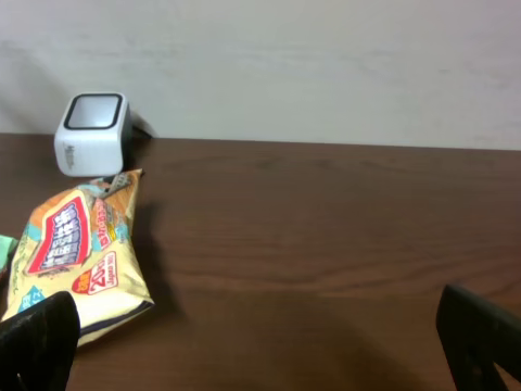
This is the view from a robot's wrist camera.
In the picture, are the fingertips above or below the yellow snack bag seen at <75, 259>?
In the picture, the fingertips are below the yellow snack bag seen at <75, 259>.
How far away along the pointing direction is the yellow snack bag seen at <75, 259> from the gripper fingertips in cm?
The approach depth from the fingertips to the yellow snack bag seen at <75, 259> is about 15.7 centimetres.
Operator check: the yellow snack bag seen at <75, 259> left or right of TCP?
To reach the yellow snack bag seen at <75, 259>, the hand has to go left.
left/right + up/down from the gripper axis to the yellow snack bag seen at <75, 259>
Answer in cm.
The sideways and vertical offset from the gripper's axis to the yellow snack bag seen at <75, 259> is 14.0 centimetres left and 9.0 centimetres down.
